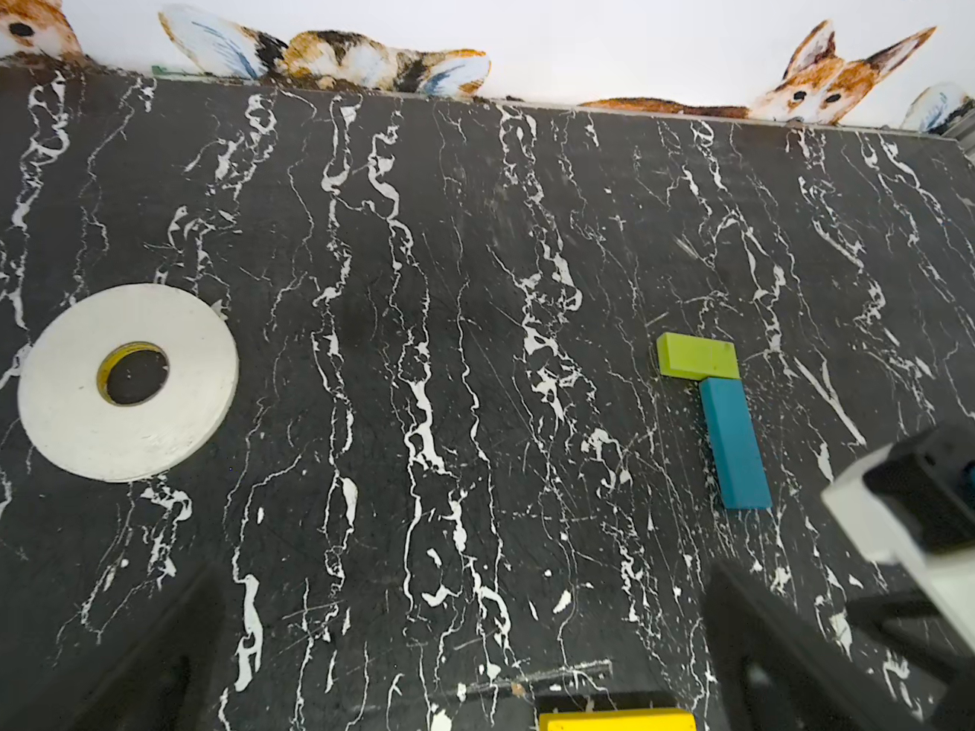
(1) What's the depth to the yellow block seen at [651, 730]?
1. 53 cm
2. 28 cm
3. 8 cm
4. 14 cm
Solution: 2.
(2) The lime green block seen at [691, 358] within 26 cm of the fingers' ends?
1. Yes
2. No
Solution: 2.
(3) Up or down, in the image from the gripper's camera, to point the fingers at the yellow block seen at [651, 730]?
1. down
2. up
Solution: 1.
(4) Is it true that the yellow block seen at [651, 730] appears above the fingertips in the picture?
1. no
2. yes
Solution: 1.
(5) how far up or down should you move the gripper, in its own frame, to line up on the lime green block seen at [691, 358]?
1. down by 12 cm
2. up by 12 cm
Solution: 1.
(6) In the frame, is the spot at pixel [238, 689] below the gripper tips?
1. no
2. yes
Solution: 2.
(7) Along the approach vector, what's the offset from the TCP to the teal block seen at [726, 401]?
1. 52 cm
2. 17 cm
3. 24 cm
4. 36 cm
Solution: 3.
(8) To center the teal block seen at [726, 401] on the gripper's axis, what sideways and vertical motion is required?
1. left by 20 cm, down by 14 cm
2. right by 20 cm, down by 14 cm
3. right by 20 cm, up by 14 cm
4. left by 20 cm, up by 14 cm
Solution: 2.
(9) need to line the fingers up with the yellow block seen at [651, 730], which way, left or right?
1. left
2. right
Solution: 2.
